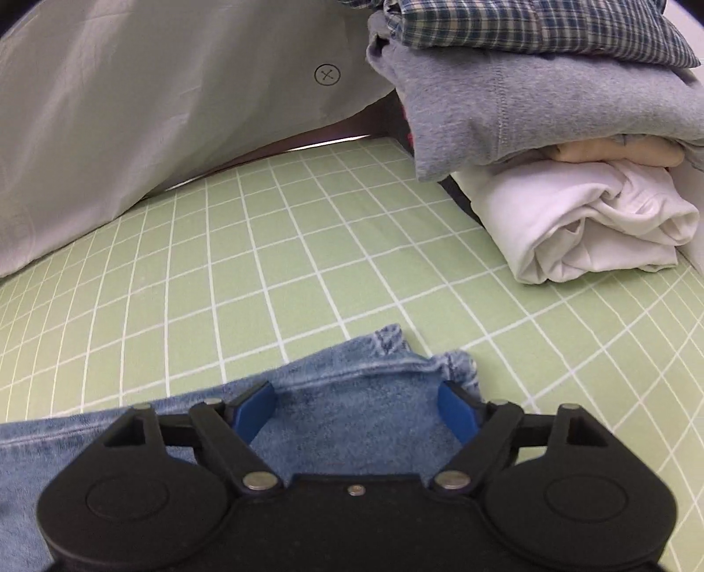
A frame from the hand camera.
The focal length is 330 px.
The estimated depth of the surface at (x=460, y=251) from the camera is 0.240 m.
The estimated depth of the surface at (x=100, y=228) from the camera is 0.297 m.
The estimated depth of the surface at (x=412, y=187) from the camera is 0.302 m.
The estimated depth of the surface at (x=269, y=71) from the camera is 0.265 m.
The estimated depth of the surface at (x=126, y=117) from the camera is 0.221 m.
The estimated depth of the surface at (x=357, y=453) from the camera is 0.133 m.
